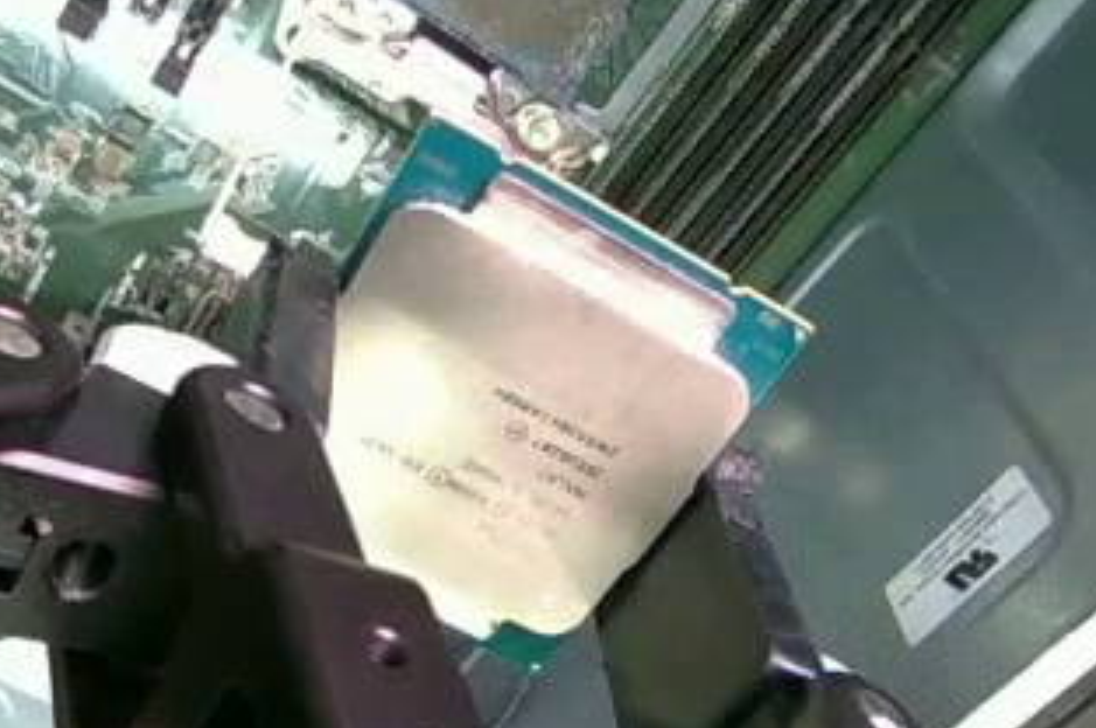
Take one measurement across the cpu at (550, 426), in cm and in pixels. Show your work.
Physical size: about 4.3 cm
Endpoints: (338, 300), (681, 504)
Size in the image = sqrt((681 - 338)^2 + (504 - 300)^2) = 399 px
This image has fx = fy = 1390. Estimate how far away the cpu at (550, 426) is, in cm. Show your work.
Depth = focal length * physical size / size in the image = 1390 * 4.3 / 399 = 15.0 cm
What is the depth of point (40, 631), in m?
0.106
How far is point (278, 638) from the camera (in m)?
0.084
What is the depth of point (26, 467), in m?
0.101
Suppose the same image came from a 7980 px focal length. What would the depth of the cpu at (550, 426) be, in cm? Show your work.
Depth = focal length * physical size / size in the image = 7980 * 4.3 / 399 = 86.0 cm
